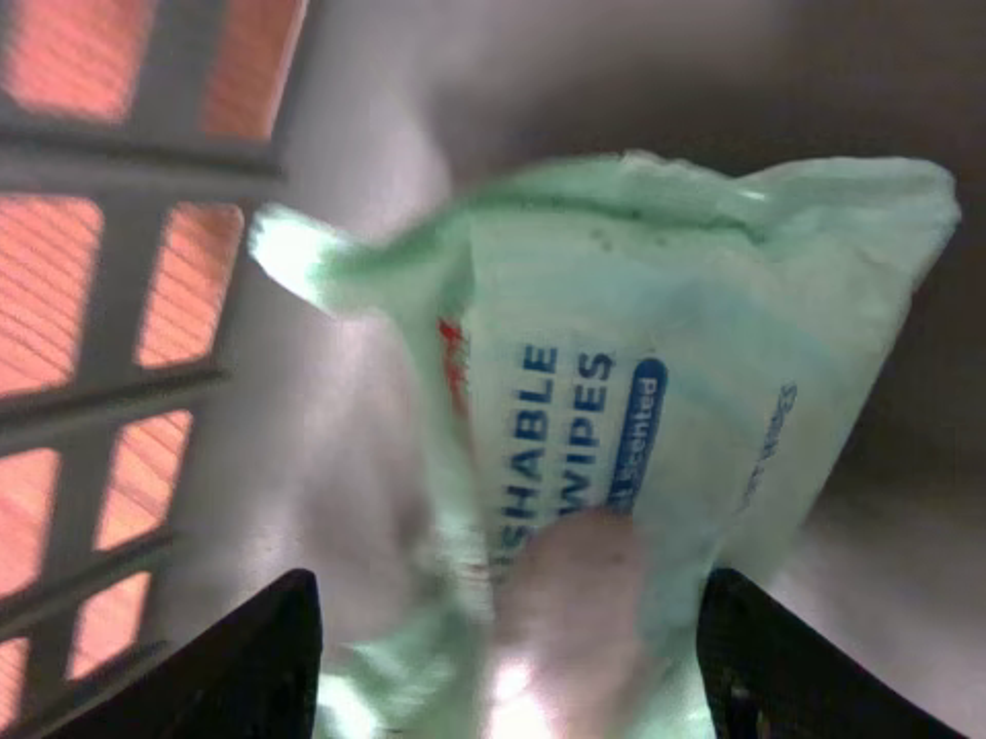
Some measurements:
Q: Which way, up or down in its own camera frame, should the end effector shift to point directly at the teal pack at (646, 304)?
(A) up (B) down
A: (A)
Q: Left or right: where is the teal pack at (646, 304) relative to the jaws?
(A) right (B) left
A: (A)
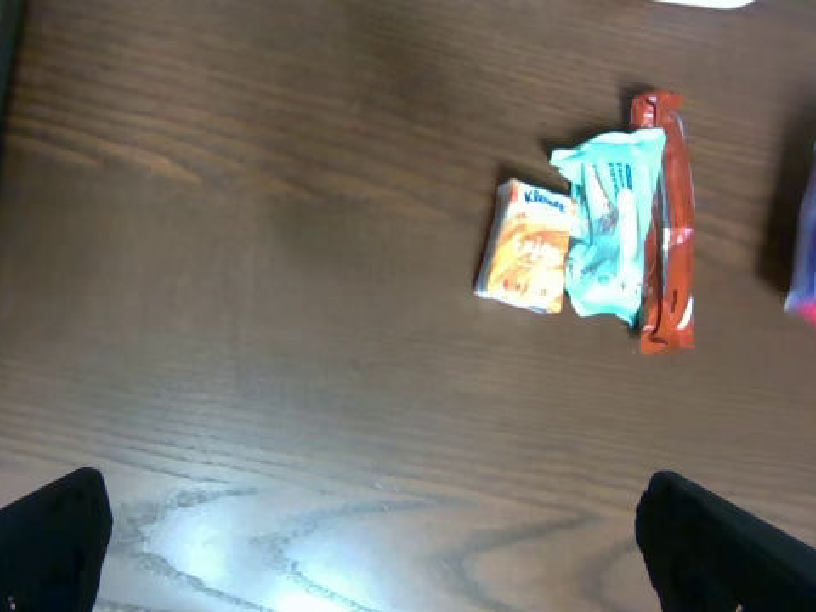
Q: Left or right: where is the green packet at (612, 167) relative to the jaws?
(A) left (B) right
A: (B)
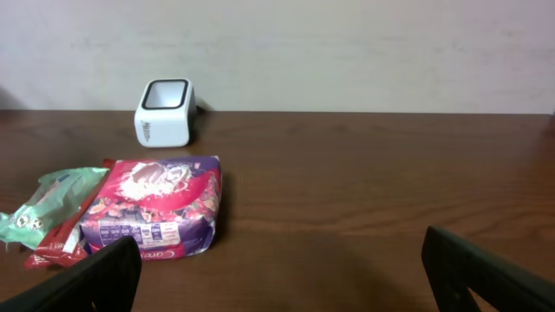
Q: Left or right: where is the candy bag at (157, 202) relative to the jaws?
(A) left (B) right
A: (A)
